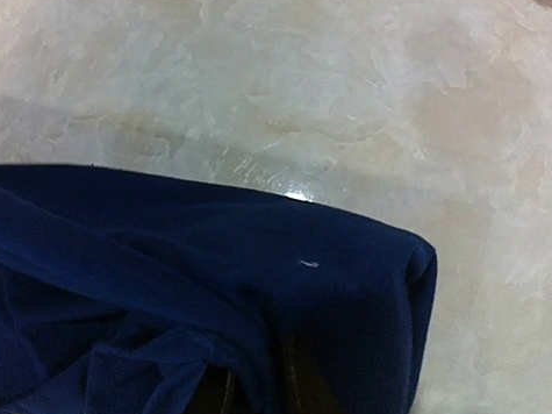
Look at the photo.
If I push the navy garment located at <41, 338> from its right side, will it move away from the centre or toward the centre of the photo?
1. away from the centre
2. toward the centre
1
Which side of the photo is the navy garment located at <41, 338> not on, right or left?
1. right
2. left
1
